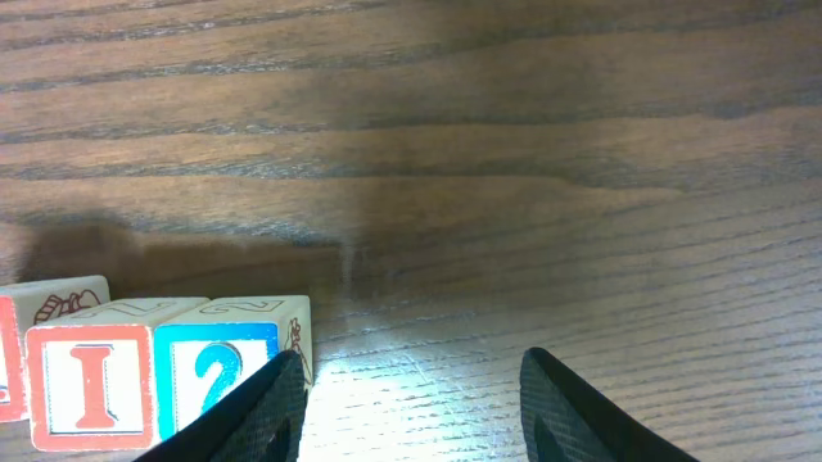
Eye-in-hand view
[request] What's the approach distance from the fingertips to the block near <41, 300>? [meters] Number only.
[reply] 0.013
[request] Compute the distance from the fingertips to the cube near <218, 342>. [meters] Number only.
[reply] 0.043
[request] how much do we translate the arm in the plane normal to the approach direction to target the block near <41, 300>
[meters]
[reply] 0.091 left, 0.012 up
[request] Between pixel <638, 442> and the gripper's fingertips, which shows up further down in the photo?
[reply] pixel <638, 442>
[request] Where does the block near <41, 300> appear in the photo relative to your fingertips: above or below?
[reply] above
